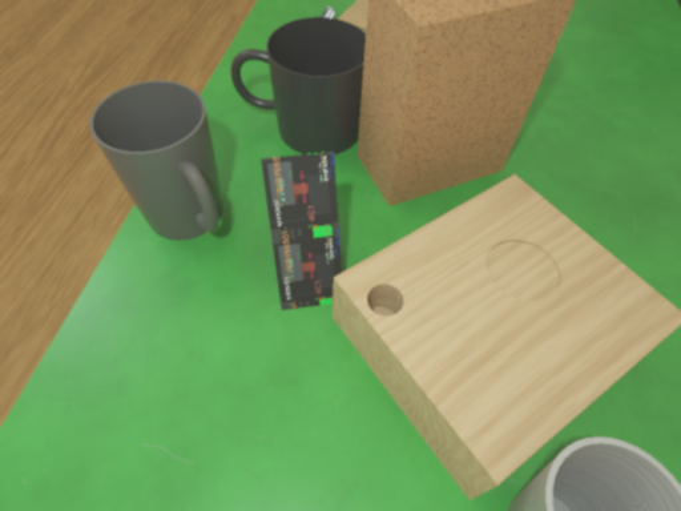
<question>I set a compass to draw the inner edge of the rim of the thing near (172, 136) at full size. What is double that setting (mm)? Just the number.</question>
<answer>77</answer>
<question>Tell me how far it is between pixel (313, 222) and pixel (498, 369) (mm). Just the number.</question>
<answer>160</answer>
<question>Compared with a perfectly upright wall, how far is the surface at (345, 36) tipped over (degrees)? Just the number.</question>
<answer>1</answer>
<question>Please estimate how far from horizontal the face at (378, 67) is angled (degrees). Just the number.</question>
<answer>90</answer>
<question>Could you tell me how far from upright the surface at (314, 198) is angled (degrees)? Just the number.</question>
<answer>29</answer>
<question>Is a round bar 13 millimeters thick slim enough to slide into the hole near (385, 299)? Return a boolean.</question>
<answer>true</answer>
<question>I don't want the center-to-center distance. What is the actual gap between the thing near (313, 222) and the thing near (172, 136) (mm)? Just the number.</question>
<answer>39</answer>
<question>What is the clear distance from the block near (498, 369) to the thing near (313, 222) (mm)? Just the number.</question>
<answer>6</answer>
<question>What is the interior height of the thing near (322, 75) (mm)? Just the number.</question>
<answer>90</answer>
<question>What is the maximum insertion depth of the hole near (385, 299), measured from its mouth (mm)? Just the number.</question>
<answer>33</answer>
